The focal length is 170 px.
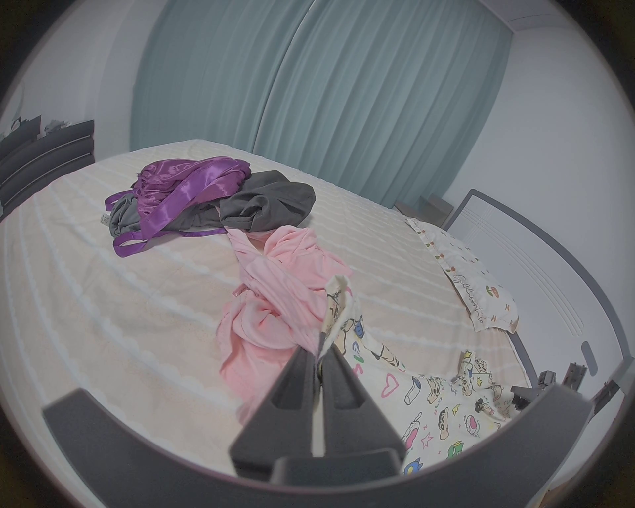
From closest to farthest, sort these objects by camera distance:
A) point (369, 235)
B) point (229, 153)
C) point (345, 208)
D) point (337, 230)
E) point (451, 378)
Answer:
point (451, 378)
point (337, 230)
point (369, 235)
point (345, 208)
point (229, 153)

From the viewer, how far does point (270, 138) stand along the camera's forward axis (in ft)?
3.825

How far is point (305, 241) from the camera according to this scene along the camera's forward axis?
31.1 cm

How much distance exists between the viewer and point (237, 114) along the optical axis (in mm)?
1038

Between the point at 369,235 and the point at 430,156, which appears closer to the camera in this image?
the point at 369,235

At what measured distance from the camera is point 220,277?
0.247 meters

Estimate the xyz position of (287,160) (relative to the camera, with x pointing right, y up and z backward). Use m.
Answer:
(-0.227, 0.744, -1.257)

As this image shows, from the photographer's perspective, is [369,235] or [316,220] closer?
[316,220]

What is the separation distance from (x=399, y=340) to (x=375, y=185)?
1.320 m

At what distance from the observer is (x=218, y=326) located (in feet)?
0.575

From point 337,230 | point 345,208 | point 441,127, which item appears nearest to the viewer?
point 337,230

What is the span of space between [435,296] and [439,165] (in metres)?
1.339

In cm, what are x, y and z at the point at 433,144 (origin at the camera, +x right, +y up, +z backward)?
(95.2, 89.5, -107.7)

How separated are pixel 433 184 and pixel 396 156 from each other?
0.448 m

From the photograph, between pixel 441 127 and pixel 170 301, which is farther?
pixel 441 127

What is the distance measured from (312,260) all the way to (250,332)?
6.11 inches

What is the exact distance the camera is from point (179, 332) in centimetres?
16.0

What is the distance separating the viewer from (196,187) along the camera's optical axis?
0.255 m

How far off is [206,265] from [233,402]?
20.4 cm

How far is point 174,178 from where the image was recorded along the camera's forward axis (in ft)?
0.753

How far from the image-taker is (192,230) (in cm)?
29.9

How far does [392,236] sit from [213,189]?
25.99 inches

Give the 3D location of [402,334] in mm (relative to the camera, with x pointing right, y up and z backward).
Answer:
(165, -154, -289)
